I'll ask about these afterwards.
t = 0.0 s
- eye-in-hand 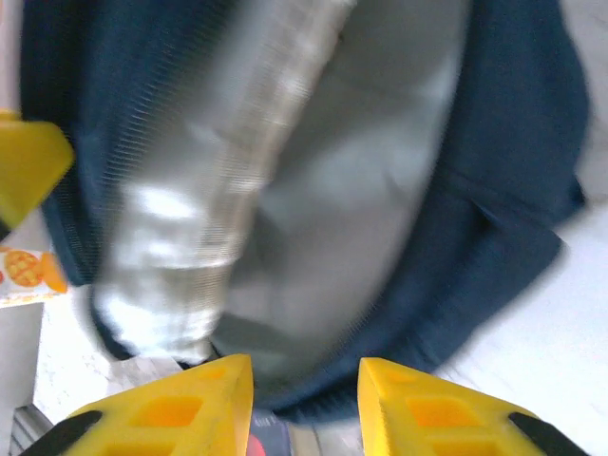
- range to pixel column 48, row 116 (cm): 15.4
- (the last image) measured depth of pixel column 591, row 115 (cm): 16.7
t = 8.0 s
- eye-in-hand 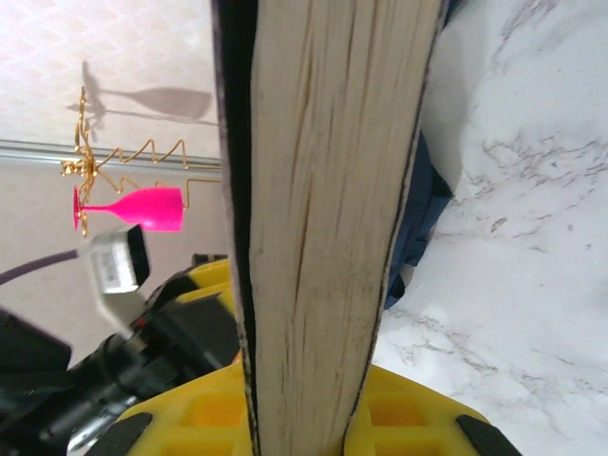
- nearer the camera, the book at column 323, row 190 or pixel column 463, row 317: book at column 323, row 190
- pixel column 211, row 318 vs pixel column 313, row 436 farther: pixel column 211, row 318
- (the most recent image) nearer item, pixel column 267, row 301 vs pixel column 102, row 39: pixel column 267, row 301
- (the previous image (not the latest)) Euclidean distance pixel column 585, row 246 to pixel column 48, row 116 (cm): 23.9
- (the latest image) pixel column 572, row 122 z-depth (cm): 22.6
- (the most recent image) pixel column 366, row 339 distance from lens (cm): 6.0
